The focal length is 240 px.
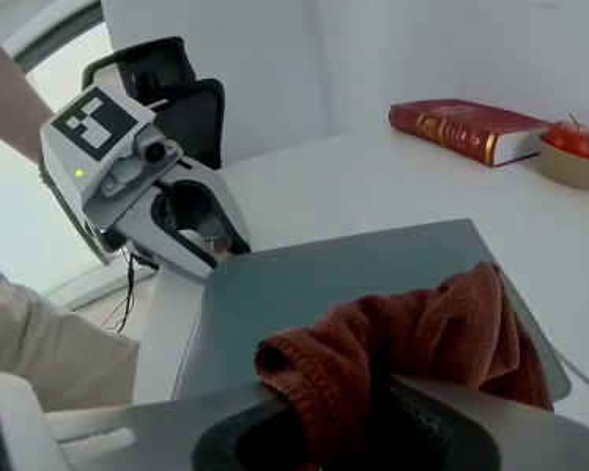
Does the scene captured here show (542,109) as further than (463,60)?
No

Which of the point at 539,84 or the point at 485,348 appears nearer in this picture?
the point at 485,348

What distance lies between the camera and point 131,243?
0.626ft

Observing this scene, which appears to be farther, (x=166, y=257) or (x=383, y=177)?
(x=383, y=177)

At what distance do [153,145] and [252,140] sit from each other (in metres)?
1.36

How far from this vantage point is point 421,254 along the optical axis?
6.08 inches

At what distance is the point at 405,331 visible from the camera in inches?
3.49

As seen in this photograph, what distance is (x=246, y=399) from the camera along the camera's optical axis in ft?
0.23

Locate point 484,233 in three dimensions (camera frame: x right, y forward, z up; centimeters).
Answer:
(16.7, 16.9, 0.4)

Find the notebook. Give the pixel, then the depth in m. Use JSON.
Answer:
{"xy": [320, 276], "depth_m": 0.171}

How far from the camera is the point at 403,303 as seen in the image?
96 mm

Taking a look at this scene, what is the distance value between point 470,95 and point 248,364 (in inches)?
24.64

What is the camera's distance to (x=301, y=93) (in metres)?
1.33

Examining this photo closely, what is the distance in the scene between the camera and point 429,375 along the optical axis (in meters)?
0.08

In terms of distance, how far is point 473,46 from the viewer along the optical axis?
0.34 m

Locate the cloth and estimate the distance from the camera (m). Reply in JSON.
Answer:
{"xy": [414, 330], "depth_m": 0.087}

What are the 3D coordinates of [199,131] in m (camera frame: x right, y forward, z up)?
(-0.361, 0.863, 0.381)

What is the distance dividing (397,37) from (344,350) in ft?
2.71

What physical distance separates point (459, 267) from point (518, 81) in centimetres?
44.1
